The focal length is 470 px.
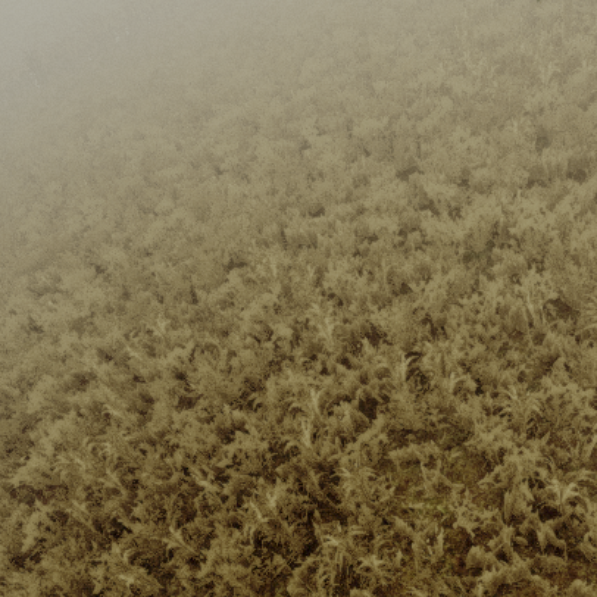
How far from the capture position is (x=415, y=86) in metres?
9.92

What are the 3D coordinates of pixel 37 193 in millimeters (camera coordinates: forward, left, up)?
(13283, 7237, 2847)

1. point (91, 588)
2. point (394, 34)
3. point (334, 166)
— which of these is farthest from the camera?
point (394, 34)

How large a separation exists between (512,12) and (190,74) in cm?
1043

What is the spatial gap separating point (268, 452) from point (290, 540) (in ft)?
3.78

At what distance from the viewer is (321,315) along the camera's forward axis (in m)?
5.53

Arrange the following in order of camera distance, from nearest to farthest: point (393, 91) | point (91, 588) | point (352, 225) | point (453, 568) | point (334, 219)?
1. point (453, 568)
2. point (91, 588)
3. point (352, 225)
4. point (334, 219)
5. point (393, 91)

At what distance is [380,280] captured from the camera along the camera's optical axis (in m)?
6.19

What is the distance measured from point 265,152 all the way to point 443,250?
4.87 m

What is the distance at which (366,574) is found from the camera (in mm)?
3831

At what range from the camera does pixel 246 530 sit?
155 inches

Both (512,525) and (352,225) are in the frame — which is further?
(352,225)

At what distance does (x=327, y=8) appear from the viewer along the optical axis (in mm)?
17062

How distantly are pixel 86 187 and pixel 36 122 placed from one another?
9.65 metres

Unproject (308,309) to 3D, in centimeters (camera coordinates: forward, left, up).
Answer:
(639, -13, -18)

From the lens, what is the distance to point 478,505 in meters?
4.15

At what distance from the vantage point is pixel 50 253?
1005 centimetres

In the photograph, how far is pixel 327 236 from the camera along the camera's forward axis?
23.9ft

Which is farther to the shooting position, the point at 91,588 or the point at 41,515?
the point at 41,515

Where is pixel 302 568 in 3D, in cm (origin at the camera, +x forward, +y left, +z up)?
(393, -3, -239)

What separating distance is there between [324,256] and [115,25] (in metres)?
27.2

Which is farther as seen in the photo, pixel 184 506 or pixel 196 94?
pixel 196 94

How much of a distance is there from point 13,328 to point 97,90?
49.9 feet
